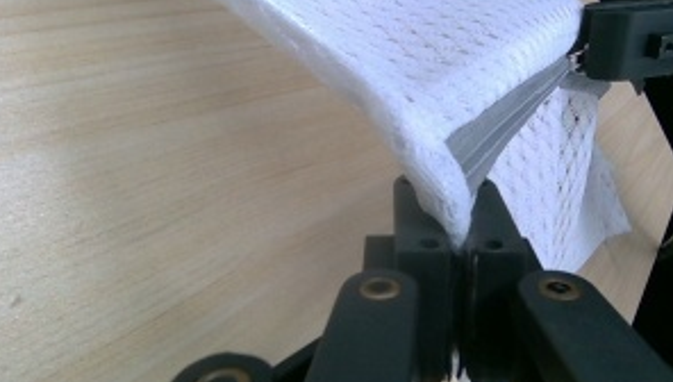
Q1. So how far away from us is the point at 460,255 in this picture in cm?
A1. 8.4

Q2. So how far away from us is the point at 408,119 in this picture in cm?
A2. 8.9

Q3. So how far away from us is the point at 510,82 in this picture in cm?
A3. 13.0

Q4. So how far away from us is the point at 421,258 in this picture in cm?
A4. 7.8

Q5. So how far away from us is the point at 387,183 in this picture in cm?
A5. 17.8

Q6. So how far away from us is the point at 565,196 in this picture in cm?
A6. 18.2

